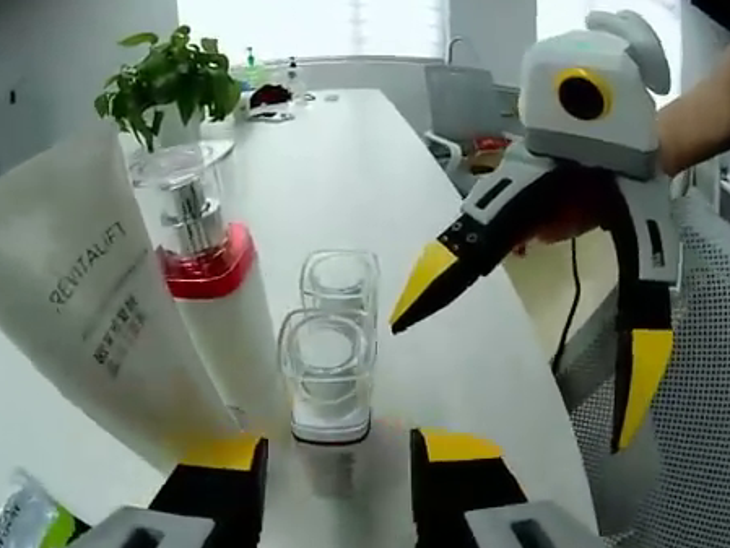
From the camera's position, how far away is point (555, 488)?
0.521ft

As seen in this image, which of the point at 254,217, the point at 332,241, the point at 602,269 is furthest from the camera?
the point at 602,269

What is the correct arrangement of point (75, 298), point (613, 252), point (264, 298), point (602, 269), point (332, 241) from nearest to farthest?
point (75, 298)
point (264, 298)
point (332, 241)
point (602, 269)
point (613, 252)

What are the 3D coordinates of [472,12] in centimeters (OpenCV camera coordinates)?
(76.9, -170.8, 170.4)

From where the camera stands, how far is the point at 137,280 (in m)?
0.08

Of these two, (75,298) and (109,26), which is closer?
(75,298)

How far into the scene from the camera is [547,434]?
19.1 centimetres

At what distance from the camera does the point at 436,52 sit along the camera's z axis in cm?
193.4

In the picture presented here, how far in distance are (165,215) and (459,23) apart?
2420 millimetres

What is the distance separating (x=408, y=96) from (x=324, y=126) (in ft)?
4.99

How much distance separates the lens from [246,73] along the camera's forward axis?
1.33 m

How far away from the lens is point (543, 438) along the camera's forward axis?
189mm

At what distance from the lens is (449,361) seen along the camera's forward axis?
244 millimetres

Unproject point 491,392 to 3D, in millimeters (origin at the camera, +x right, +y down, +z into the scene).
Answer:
(91, 83, 221)

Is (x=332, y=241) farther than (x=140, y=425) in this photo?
Yes

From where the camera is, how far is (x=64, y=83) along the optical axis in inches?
61.53

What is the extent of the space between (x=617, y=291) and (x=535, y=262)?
5.662ft

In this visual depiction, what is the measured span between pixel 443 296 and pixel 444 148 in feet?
4.68

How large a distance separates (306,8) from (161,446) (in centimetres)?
240.5

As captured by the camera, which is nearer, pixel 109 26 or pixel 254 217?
pixel 254 217

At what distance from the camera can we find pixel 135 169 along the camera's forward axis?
0.313ft

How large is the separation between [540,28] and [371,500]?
9.072 ft

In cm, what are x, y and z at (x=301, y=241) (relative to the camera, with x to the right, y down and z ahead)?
(-7.0, -3.6, 37.4)
